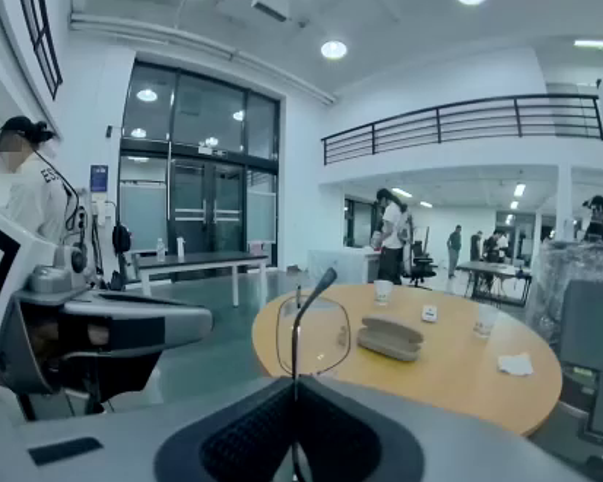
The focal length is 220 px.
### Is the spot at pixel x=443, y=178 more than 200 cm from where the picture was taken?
Yes

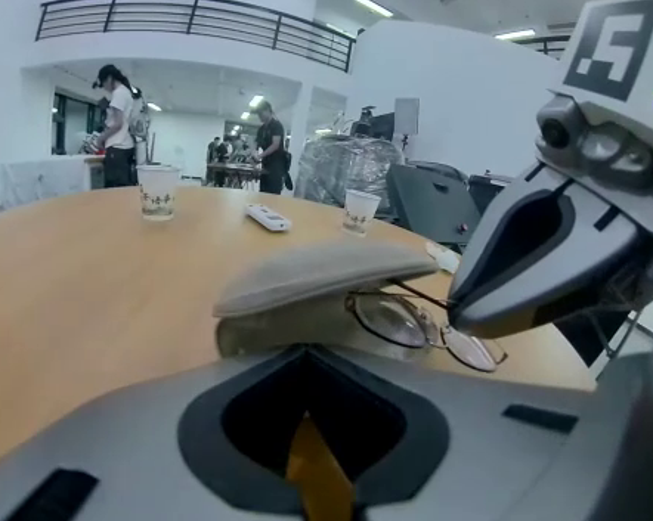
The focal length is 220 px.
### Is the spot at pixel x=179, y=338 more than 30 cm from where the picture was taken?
No

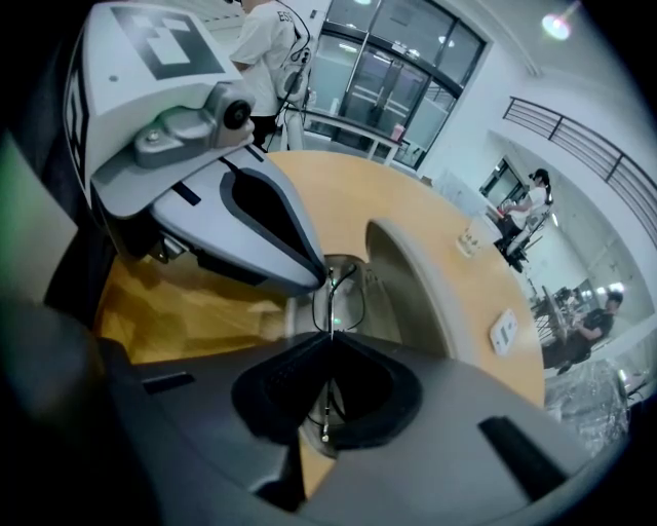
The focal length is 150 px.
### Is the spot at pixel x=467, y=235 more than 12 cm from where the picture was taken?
Yes

